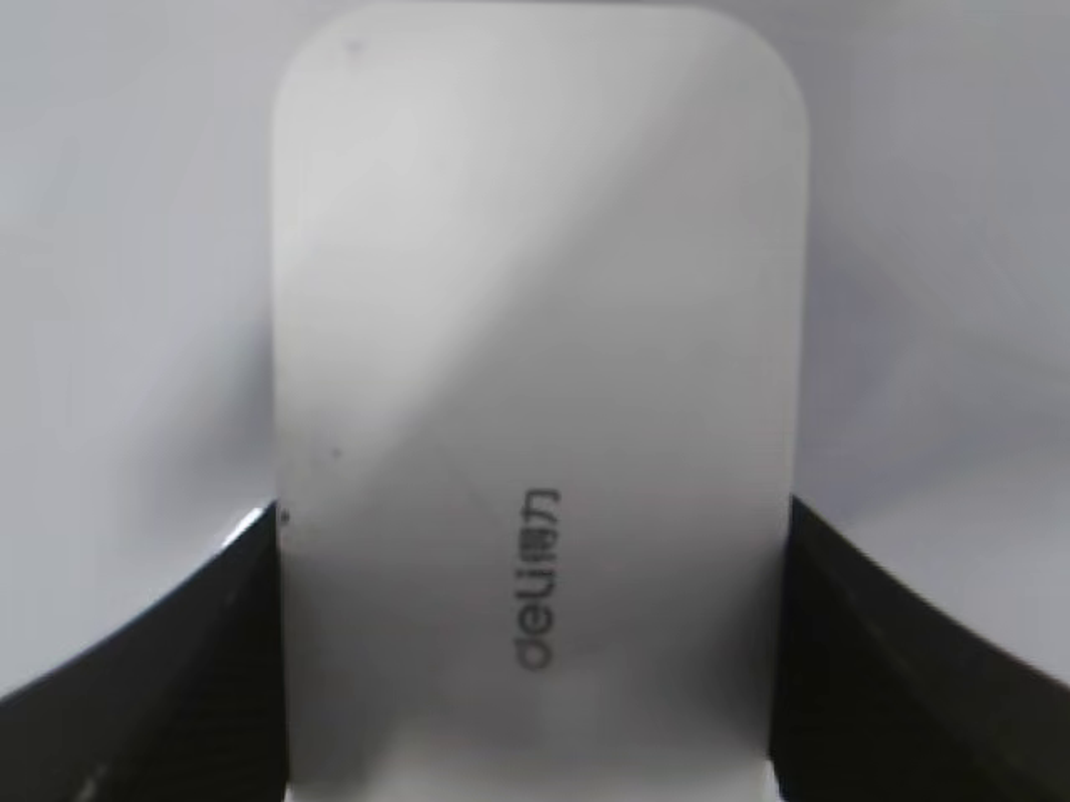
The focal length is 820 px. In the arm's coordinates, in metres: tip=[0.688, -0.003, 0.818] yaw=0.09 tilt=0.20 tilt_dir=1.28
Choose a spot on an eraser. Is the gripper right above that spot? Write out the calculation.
Eraser: at (535, 401)
Where the gripper would land: (530, 542)
Error right in the picture ≈ -0.002 m
Error up in the picture ≈ 0.027 m
Picture right, in the arm's axes = (cos(yaw), sin(yaw)) = (cos(0.09), sin(0.09)) = (0.996, 0.090)
Picture up, in the arm's axes = (-sin(yaw), cos(yaw)) = (-0.090, 0.996)
Move = error right × picture right + error up × picture up = -0.002 × (0.996, 0.090) + 0.027 × (-0.090, 0.996) = (-0.004, 0.027) m
Goal = tip + move = (0.688, -0.003) + (-0.004, 0.027) = (0.684, 0.024) m
Distance to move = √((-0.004)² + 0.027²) = 0.027 m
Lined up (within 0.02 m)? 0.027 ≥ 0.02, so no
